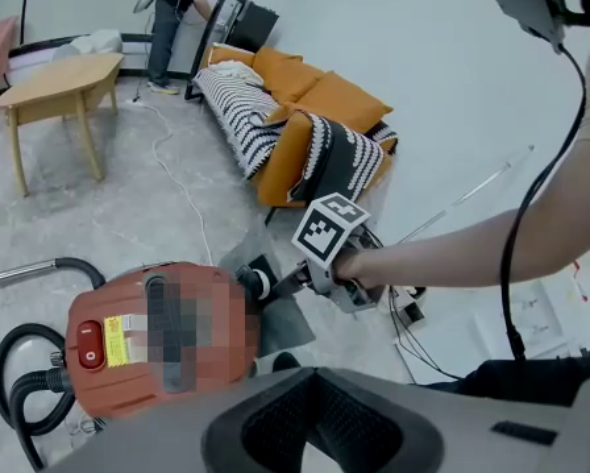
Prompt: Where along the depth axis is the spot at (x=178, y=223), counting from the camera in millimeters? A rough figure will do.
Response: 820 millimetres

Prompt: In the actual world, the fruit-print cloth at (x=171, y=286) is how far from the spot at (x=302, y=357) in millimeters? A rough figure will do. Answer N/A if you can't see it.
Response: N/A

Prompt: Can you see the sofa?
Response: Yes

